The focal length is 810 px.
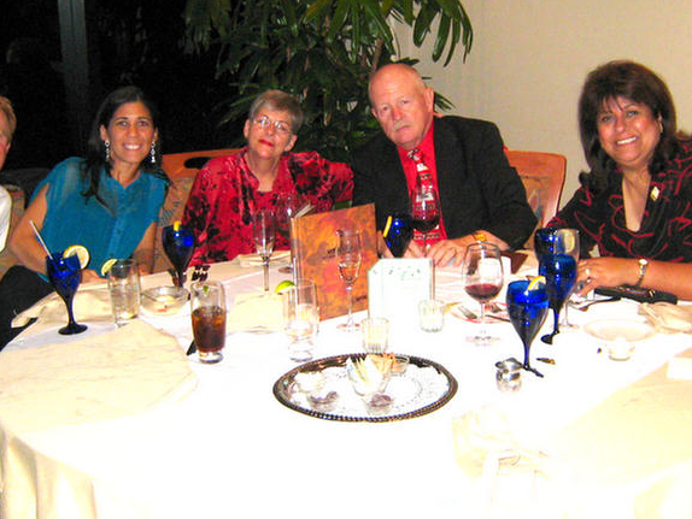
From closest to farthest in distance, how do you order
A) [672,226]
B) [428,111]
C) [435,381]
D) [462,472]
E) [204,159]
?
[462,472] < [435,381] < [672,226] < [428,111] < [204,159]

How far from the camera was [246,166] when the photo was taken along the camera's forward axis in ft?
9.10

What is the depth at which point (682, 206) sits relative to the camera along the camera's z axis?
7.65ft

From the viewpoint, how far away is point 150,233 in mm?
2776

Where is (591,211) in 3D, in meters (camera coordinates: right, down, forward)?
(0.78, -0.15, 2.58)

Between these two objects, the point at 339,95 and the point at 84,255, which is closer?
the point at 84,255

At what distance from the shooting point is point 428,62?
15.4ft

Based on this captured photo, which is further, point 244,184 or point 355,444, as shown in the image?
point 244,184

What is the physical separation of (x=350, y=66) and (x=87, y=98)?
141 centimetres

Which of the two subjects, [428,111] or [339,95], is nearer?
[428,111]

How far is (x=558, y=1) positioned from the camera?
393cm

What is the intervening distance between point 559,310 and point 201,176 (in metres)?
1.44

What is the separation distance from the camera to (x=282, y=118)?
270 cm

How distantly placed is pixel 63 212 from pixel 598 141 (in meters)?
1.75

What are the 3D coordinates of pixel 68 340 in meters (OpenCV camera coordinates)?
(-0.60, 0.17, 1.74)

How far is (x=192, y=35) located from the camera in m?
4.11

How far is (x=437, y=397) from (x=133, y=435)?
509mm

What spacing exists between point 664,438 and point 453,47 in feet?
9.71

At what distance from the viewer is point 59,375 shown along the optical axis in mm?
1547

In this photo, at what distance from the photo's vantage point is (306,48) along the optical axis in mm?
3818

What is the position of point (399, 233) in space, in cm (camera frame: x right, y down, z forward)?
(13, -7, 205)

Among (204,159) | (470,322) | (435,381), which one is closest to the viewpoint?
(435,381)

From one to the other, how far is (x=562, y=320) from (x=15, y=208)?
6.87 ft
